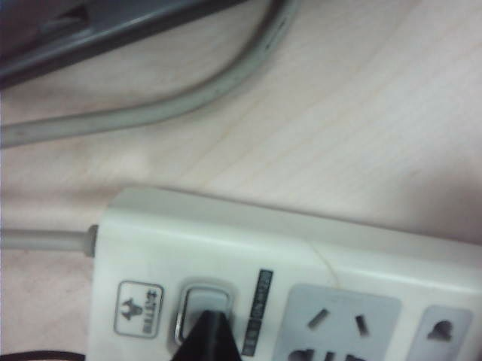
In its own frame, the gripper should go toward the button at pixel x=201, y=308 by 0.003 metres to the left and 0.004 metres up.
The range from the camera to the button at pixel x=201, y=308 is 0.093 metres.
